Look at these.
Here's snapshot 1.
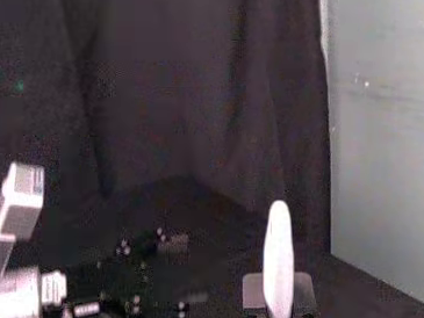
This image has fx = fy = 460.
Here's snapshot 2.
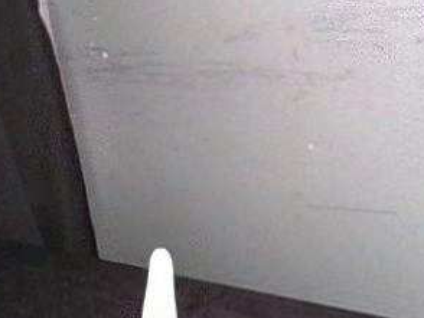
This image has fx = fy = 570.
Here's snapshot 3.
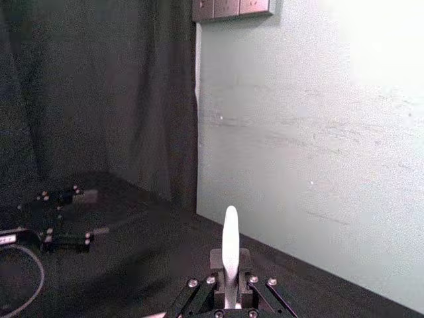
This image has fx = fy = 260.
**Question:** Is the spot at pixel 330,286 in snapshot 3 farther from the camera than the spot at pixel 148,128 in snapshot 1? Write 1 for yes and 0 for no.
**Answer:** 0

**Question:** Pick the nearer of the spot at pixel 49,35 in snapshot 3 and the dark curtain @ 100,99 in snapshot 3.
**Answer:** The spot at pixel 49,35 in snapshot 3.

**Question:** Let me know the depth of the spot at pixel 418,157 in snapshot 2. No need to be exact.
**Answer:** About 30 inches.

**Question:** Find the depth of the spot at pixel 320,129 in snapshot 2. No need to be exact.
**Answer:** About 31 inches.

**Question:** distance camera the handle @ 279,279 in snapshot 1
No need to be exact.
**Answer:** About 6 inches.

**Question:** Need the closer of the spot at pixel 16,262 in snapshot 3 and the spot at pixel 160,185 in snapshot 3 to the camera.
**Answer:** The spot at pixel 16,262 in snapshot 3.

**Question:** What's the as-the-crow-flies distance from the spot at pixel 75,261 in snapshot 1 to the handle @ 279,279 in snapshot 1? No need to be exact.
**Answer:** About 26 inches.

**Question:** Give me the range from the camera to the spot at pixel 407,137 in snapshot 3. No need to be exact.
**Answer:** About 22 inches.

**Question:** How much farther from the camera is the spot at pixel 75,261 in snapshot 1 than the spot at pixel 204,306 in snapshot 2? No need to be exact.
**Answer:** 8 inches.

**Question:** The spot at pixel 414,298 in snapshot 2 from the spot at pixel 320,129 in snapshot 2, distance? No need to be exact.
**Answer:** About 11 inches.

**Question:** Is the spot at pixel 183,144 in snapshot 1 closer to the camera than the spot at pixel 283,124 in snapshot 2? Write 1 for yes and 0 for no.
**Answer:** 0

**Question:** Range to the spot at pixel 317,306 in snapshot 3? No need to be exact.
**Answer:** About 14 inches.

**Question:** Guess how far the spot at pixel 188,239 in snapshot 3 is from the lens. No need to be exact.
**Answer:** About 20 inches.

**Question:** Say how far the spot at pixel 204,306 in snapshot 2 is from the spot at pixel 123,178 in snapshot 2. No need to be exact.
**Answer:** About 18 inches.

